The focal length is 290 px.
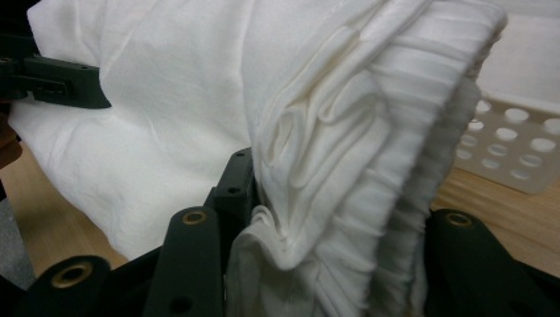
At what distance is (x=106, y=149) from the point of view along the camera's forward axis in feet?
0.481

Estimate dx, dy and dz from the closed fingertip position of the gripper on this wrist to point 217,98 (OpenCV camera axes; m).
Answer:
(-0.033, -0.030, 0.001)

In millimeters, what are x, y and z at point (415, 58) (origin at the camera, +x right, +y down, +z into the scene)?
(29, -21, 61)

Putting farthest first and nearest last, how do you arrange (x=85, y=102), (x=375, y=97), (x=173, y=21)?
(x=85, y=102) > (x=173, y=21) > (x=375, y=97)

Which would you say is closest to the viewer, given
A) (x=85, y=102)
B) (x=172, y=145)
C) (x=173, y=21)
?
(x=173, y=21)

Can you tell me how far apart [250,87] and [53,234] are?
0.307 meters

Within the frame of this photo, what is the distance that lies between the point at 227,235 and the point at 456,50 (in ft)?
0.225

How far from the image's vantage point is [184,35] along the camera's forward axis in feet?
0.352

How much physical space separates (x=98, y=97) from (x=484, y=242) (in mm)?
181

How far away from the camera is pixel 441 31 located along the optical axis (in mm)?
63

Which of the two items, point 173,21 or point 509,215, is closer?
point 173,21

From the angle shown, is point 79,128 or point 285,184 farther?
point 79,128

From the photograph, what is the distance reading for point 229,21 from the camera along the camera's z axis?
3.84 inches

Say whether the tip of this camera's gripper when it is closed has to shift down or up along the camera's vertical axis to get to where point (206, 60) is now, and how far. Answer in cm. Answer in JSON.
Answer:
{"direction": "up", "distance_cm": 4.3}

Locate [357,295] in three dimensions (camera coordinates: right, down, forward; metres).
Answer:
(0.017, 0.030, 0.063)

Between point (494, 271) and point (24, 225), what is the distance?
40.6 centimetres

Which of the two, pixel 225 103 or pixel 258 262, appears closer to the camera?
pixel 258 262

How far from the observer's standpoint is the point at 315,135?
67 mm

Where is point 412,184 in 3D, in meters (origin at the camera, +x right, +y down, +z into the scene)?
(0.031, 0.006, 0.067)

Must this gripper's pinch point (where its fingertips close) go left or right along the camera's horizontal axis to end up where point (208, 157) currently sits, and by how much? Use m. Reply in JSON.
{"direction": "left", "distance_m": 0.040}

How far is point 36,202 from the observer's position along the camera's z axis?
12.67 inches

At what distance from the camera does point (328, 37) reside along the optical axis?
67 mm

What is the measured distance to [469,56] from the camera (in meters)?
0.061

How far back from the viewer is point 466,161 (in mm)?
184

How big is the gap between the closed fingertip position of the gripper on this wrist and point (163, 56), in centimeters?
7.4

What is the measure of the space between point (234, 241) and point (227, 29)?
2.78 inches
